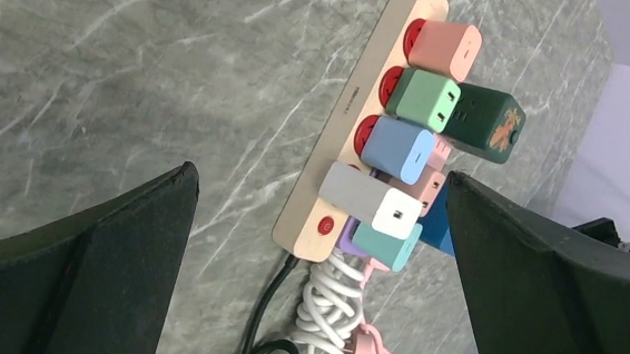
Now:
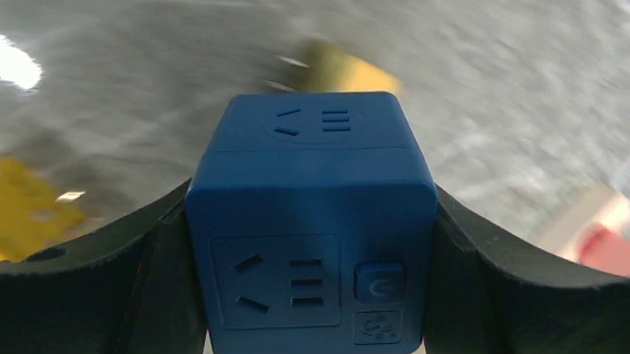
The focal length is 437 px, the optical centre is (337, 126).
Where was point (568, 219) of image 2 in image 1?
[387, 25]
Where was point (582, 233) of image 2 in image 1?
[401, 31]
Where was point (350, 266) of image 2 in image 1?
moved
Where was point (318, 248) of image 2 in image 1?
moved
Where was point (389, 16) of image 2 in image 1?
out of view
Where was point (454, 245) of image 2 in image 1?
on the gripper
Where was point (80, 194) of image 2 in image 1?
out of view
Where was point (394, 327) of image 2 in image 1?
moved
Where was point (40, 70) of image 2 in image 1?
out of view
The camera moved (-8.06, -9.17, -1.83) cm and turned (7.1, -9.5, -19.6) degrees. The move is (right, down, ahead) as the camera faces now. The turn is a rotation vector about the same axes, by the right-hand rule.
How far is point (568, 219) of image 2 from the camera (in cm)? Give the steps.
Same point in image 1: (387, 25)
Lens distortion: small
Without the rotation = (387, 25) rotated by (-7.1, 9.5, 19.6) degrees = (482, 112)
Shift in y = 112 − 219 = -107 px
Pixels from centre = 112 − 126 = -14 px
Depth = (focal length × move down − pixels from centre × move ahead) / shift = (437 × (-9.17) − (-14) × (-1.83)) / (-107) = (-4007.29 − 25.62) / (-107) = -4032.91 / (-107) = 37.7 cm
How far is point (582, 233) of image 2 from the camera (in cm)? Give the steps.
Same point in image 1: (401, 31)
Lens distortion: small
Without the rotation = (401, 31) rotated by (-7.1, 9.5, 19.6) degrees = (495, 123)
Shift in y = 123 − 233 = -110 px
Pixels from centre = 123 − 126 = -3 px
Depth = (focal length × move down − pixels from centre × move ahead) / shift = (437 × (-9.17) − (-3) × (-1.83)) / (-110) = (-4007.29 − 5.49) / (-110) = -4012.78 / (-110) = 36.5 cm
